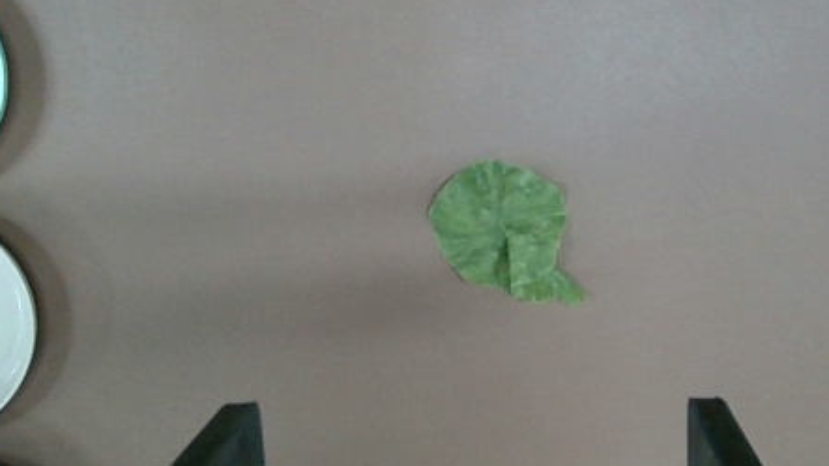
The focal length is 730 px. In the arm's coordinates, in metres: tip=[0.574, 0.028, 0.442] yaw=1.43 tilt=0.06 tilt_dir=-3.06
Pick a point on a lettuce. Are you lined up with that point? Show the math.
Lettuce: pixel (506, 233)
Spot straight below the gripper: (513, 188)
Error right in the image ≈ -0.007 m
Error up in the image ≈ -0.037 m
Image right, in the arm's axes = (cos(yaw), sin(yaw)) = (cos(1.43), sin(1.43)) = (0.140, 0.990)
Image up, in the arm's axes = (-sin(yaw), cos(yaw)) = (-0.990, 0.140)
Move = error right × image right + error up × image up = -0.007 × (0.140, 0.990) + (-0.037) × (-0.990, 0.140) = (0.036, -0.012) m
Target = tip + move = (0.574, 0.028) + (0.036, -0.012) = (0.610, 0.016) m
Length of the move = √(0.036² + (-0.012)²) = 0.038 m
Lined up (within 0.02 m)? 0.038 ≥ 0.02, so no
